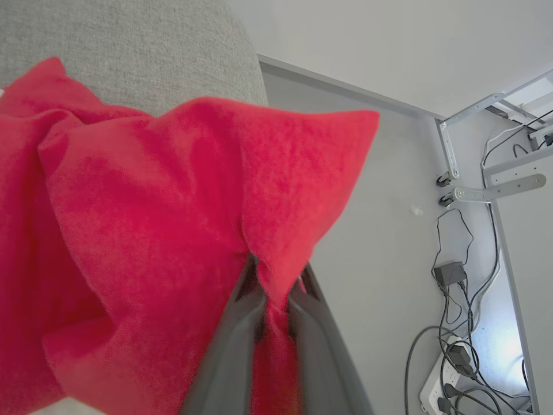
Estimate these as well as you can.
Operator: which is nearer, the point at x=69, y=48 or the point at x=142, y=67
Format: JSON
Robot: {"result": "point at x=69, y=48"}
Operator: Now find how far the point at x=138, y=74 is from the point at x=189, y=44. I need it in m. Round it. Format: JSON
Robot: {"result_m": 0.08}
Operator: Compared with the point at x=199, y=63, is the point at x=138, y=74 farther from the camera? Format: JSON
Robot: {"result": false}
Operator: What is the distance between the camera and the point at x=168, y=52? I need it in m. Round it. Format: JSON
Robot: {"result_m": 0.26}
